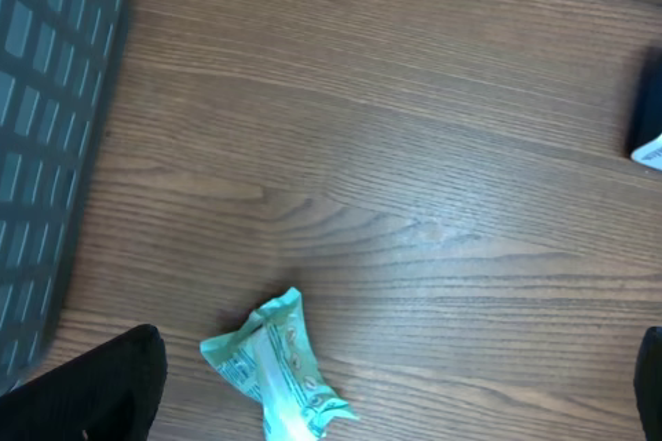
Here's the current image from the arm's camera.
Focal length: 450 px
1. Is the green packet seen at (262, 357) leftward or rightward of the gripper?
Left
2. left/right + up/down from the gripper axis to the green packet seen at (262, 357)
0.092 m to the left, 0.168 m down
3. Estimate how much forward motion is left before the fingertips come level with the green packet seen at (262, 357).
0.160 m
